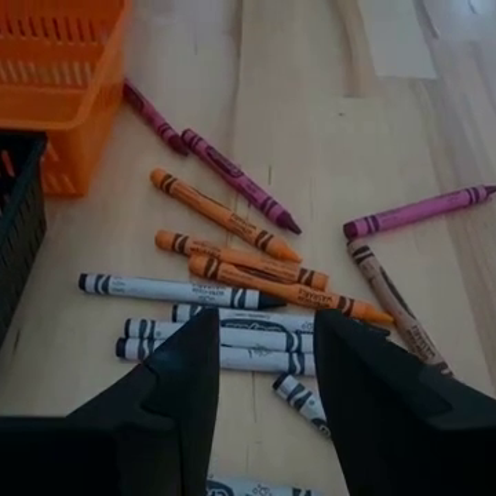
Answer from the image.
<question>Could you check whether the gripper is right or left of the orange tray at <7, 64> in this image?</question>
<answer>right</answer>
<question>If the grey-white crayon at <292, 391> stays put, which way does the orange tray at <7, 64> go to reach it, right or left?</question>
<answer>right</answer>
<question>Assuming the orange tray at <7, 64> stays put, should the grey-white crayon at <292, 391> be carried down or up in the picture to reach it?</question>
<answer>up</answer>
